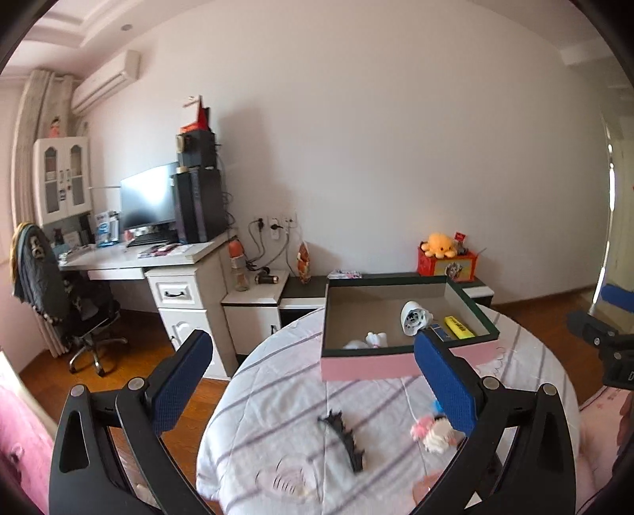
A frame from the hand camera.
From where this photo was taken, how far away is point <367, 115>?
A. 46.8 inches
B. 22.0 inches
A. 46.8 inches
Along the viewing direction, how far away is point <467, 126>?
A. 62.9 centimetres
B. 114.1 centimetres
B. 114.1 centimetres
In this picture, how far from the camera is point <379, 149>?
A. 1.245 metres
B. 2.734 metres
A. 1.245 metres
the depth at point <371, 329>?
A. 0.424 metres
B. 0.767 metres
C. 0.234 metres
A. 0.424 metres
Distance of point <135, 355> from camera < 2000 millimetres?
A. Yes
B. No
A. Yes
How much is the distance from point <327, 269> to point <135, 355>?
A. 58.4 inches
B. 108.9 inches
A. 58.4 inches
